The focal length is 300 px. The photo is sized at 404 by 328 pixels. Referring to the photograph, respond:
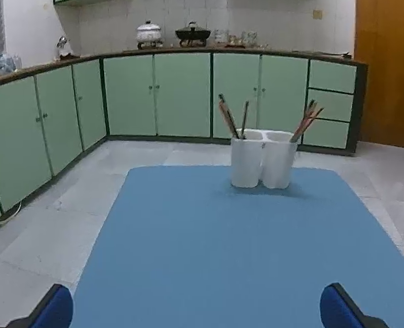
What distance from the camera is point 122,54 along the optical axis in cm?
237.0

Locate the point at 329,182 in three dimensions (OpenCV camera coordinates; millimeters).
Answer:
(336, 41, 752)

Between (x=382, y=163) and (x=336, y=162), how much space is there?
19.00 inches

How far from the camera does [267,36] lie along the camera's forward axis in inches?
102.25

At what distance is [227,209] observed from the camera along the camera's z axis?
0.633 m

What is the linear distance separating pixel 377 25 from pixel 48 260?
3.160m

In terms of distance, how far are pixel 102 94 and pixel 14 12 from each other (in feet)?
3.660

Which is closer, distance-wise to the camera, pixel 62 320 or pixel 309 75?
pixel 62 320

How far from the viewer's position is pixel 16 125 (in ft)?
4.952

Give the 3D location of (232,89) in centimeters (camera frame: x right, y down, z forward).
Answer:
(23.5, -58.5, 232.9)

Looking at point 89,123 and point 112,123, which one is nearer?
point 89,123

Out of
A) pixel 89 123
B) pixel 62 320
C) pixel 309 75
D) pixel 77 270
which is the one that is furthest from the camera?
pixel 89 123

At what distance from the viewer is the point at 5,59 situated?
6.162ft

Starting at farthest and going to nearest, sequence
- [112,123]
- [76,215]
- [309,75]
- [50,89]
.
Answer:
[112,123]
[309,75]
[50,89]
[76,215]

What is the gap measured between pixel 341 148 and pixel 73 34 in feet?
9.158

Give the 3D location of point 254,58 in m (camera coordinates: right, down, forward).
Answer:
(0.395, -0.808, 2.196)

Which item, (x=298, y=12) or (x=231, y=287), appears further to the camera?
(x=298, y=12)

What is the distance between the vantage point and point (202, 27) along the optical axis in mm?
2675

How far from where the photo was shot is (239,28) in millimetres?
2616

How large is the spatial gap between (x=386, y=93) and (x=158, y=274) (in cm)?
296.7

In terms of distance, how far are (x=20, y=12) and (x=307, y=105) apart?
247.5cm

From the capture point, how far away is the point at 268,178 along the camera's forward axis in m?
0.713

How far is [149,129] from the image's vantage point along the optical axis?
2601 millimetres
